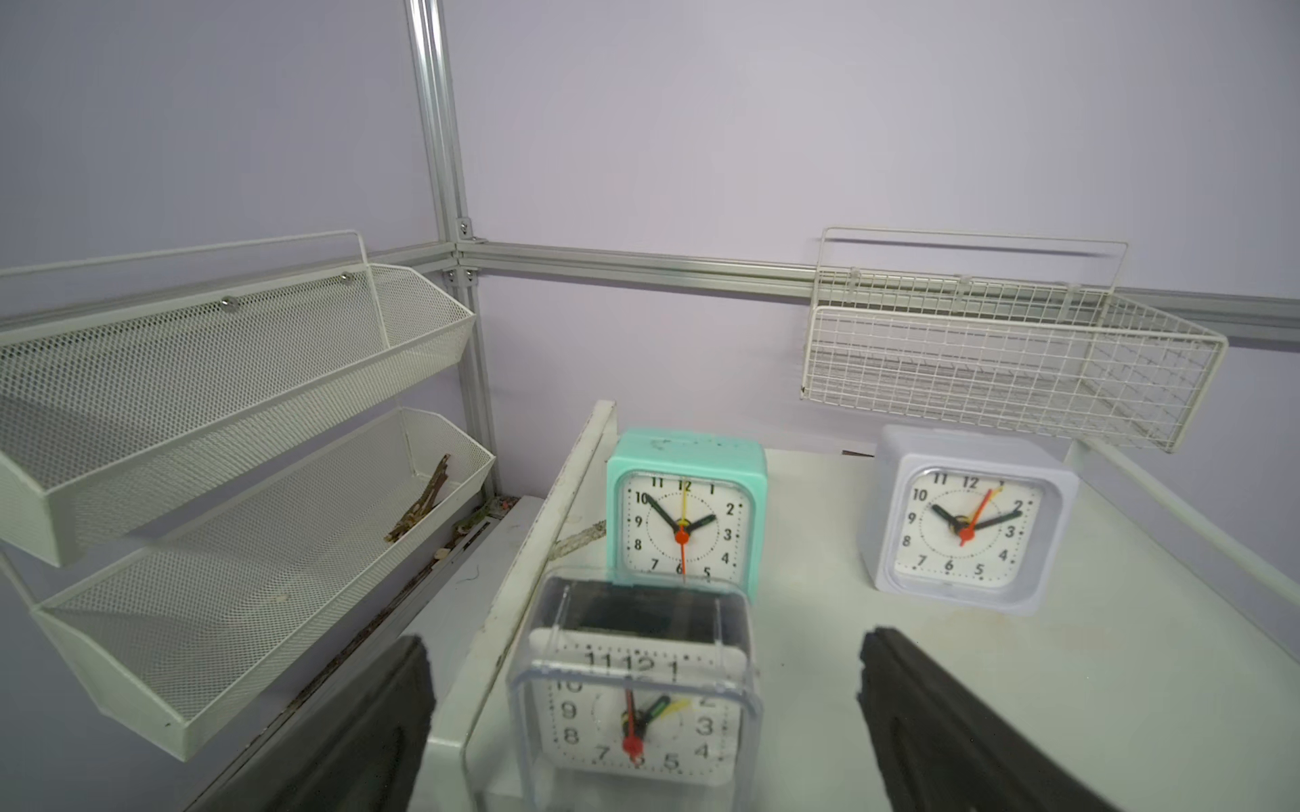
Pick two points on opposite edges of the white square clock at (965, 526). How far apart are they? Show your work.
Physical span ~ 6.5 cm
Edge pixels: (952, 602), (982, 434)
Span in the image = sqrt((982 - 952)**2 + (602 - 434)**2) = 171 px
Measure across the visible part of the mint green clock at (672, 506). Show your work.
Physical span ~ 5.9 cm
Edge pixels: (606, 496), (764, 520)
Span in the image = sqrt((764 - 606)**2 + (520 - 496)**2) = 160 px
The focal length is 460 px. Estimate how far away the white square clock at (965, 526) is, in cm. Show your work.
Depth = focal length * physical span / span in the image = 460 * 6.5 / 171 = 17.5 cm
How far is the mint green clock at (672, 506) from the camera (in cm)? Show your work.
Depth = focal length * physical span / span in the image = 460 * 5.9 / 160 = 17.0 cm
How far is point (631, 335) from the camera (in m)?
0.628
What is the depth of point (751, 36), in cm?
45.9
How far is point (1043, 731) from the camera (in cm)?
14.6
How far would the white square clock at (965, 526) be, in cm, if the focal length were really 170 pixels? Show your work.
Depth = focal length * physical span / span in the image = 170 * 6.5 / 171 = 6.5 cm
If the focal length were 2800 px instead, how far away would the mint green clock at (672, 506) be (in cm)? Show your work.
Depth = focal length * physical span / span in the image = 2800 * 5.9 / 160 = 103.2 cm
